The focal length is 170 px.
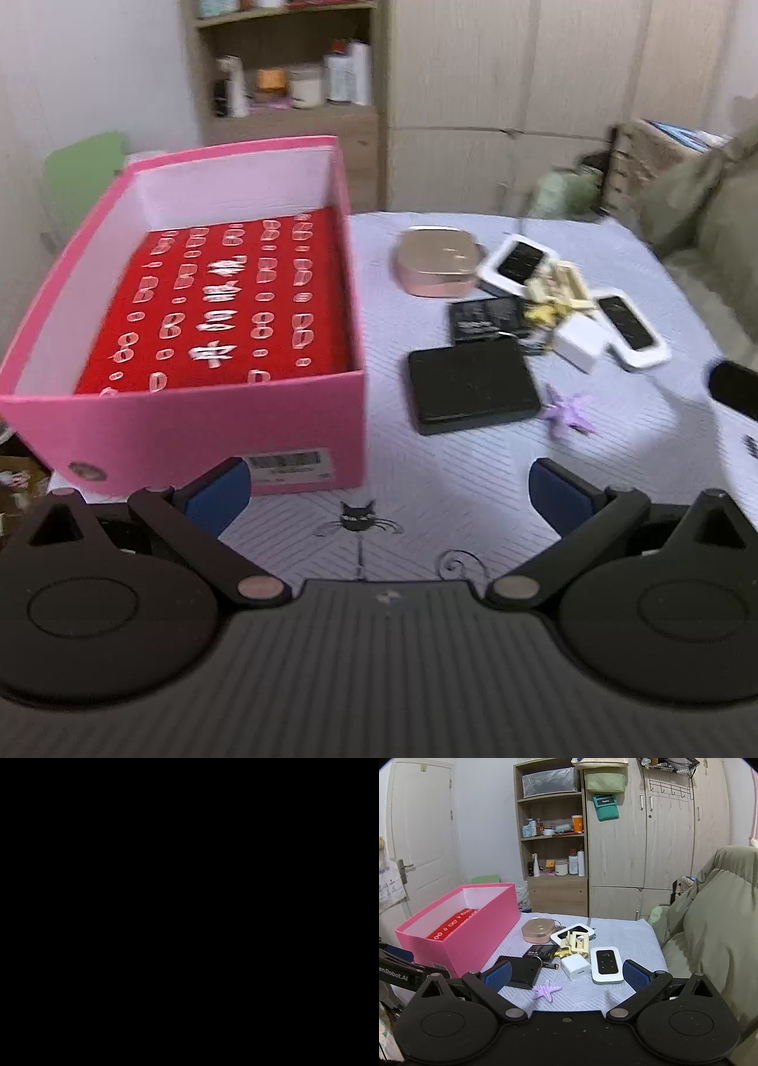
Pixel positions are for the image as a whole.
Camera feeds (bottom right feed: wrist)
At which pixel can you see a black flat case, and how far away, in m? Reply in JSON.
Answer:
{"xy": [523, 971], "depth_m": 0.305}

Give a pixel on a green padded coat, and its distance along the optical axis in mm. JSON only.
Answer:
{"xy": [715, 923], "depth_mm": 221}

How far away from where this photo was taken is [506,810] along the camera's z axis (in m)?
1.268

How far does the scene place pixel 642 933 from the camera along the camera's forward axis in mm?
424

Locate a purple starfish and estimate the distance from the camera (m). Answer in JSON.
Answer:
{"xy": [545, 991], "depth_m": 0.284}

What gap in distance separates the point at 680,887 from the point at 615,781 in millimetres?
730

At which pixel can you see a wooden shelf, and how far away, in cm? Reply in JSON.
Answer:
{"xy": [552, 852], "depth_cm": 136.7}

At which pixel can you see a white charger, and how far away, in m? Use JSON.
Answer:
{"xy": [575, 966], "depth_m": 0.312}

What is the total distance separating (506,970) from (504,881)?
5.489 ft

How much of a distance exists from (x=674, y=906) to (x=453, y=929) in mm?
666

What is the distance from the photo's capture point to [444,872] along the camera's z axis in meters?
1.364

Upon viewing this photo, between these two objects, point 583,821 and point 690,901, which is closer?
point 690,901

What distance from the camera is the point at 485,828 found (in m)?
1.381

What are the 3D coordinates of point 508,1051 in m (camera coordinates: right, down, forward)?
(-0.017, 0.039, 0.041)

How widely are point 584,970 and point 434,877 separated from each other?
1.623 meters

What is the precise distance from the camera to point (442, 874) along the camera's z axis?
134.3 cm

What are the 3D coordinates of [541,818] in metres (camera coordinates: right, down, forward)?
(-0.189, -0.847, 1.257)

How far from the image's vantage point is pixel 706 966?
222mm

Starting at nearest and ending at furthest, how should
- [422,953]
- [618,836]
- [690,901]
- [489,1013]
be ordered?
[489,1013] < [422,953] < [690,901] < [618,836]

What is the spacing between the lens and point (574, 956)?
33.1 centimetres

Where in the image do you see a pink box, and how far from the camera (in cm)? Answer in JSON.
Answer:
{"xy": [462, 923], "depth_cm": 28.4}

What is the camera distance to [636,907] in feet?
3.897

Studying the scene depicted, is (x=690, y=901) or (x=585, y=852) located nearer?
(x=690, y=901)
